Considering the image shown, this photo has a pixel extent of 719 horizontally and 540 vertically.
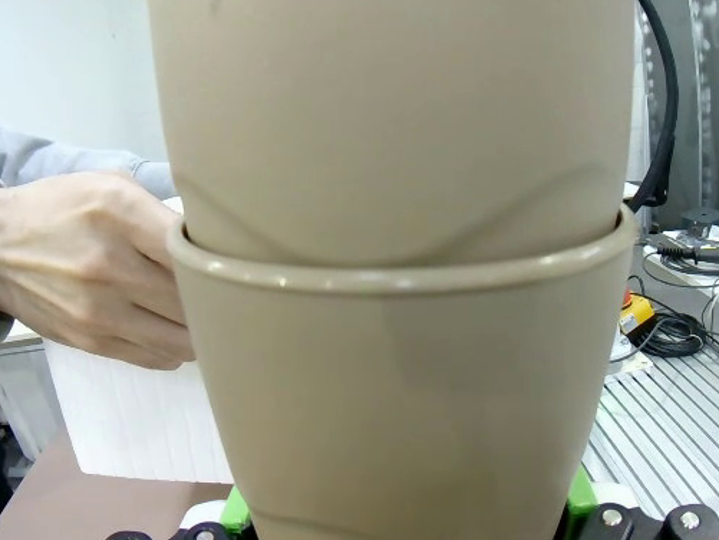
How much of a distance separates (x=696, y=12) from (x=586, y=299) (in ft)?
13.754

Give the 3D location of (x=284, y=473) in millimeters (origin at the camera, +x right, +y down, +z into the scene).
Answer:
(-12, 31, 76)

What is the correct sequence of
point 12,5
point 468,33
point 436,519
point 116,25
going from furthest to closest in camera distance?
point 116,25 → point 12,5 → point 436,519 → point 468,33

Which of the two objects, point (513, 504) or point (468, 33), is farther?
point (513, 504)

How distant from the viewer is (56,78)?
2179mm

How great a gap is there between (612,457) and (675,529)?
0.658 metres

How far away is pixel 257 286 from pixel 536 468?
51 mm

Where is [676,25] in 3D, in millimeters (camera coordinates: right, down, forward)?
(2426, -1909, 3176)

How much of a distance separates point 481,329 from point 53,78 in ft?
9.058

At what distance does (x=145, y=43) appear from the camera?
3.111 m

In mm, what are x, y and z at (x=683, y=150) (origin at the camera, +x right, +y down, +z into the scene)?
(2613, -993, 3574)

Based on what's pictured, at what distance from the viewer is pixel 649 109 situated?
376.7 centimetres

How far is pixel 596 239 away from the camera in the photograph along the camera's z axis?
0.217 feet

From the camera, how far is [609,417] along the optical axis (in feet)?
2.372

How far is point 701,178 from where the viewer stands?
3450 millimetres

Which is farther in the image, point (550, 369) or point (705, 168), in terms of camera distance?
point (705, 168)

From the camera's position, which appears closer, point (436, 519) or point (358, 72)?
point (358, 72)

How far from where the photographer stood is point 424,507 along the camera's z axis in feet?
0.238

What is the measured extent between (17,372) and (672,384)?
7.107 ft

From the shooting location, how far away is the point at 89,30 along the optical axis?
8.405 feet

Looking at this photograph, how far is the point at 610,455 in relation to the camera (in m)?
0.637

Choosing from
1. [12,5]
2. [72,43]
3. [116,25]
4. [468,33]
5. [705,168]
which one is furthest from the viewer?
[705,168]

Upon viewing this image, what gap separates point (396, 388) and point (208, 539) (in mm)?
60
